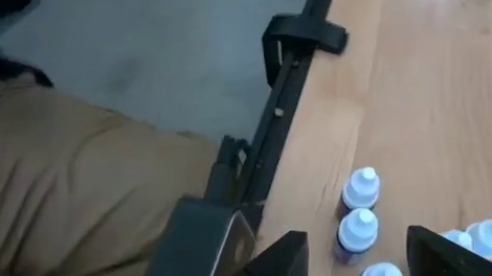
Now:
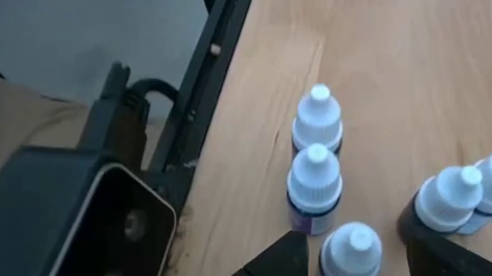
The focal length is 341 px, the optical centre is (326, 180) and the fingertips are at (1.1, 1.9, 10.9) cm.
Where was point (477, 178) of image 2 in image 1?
[469, 241]
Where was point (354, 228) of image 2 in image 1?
[387, 268]
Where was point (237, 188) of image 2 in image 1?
[293, 224]
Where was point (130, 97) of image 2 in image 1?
[231, 159]
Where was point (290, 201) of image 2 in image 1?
[339, 241]
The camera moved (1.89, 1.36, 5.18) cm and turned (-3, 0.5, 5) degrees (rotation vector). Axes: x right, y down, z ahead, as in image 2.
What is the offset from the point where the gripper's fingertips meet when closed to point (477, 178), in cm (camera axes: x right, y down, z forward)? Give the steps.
Match in image 1: (469, 241)
Lens distortion: small
Without the rotation = (469, 241) rotated by (3, -0.5, -5) degrees = (468, 210)
Disparity in y = 210 − 178 = 32 px
Pixels from centre = 210 − 180 = 30 px
Depth = (focal length × move down − pixels from centre × move ahead) / disparity = (341 × 1.36 − 30 × 5.18) / 32 = (463.76 − 155.4) / 32 = 308.36 / 32 = 9.6 cm
Right of the camera = (x − centre x) × depth / focal length = (477 − 326) × 9.6 / 341 = 4.3 cm
Down from the camera = (y − centre y) × depth / focal length = (178 − 180) × 9.6 / 341 = -0.1 cm
From the fingertips = (right, down, depth) − fingertips = (4.3, -0.1, 9.6) − (1.1, 1.9, 10.9) = (3.2, -2.0, -1.3) cm
Is that point where the fingertips would close? no
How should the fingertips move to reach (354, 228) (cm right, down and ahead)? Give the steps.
Match in image 1: (387, 268)
Lens distortion: small
Without the rotation = (387, 268) rotated by (3, -0.5, -5) degrees = (390, 244)
Disparity in x = 390 − 354 = 36 px
Pixels from centre = 390 − 326 = 64 px
Depth = (focal length × move right − pixels from centre × move ahead) / disparity = (341 × 1.89 − 64 × 5.18) / 36 = (644.49 − 331.52) / 36 = 312.97 / 36 = 8.7 cm
Right of the camera = (x − centre x) × depth / focal length = (354 − 326) × 8.7 / 341 = 0.7 cm
Down from the camera = (y − centre y) × depth / focal length = (228 − 180) × 8.7 / 341 = 1.2 cm
From the fingertips = (right, down, depth) − fingertips = (0.7, 1.2, 8.7) − (1.1, 1.9, 10.9) = (-0.4, -0.7, -2.2) cm
Is that point where the fingertips would close? maybe
